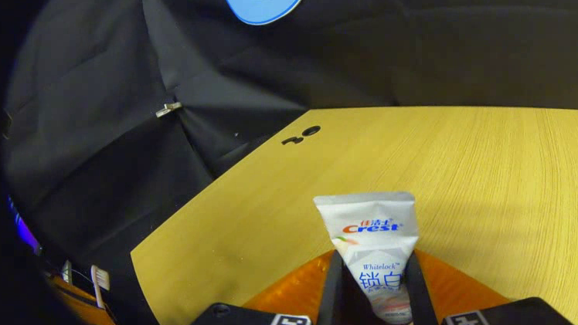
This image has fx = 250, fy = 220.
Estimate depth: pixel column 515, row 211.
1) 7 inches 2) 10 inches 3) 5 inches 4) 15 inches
1
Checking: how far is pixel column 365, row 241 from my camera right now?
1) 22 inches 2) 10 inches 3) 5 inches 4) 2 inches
3
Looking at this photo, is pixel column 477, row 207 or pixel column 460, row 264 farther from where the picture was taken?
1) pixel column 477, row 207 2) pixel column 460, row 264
1
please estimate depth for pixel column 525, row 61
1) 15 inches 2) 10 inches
2
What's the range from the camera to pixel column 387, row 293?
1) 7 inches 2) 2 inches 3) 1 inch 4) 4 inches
4
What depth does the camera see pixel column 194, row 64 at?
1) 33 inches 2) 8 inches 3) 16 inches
1
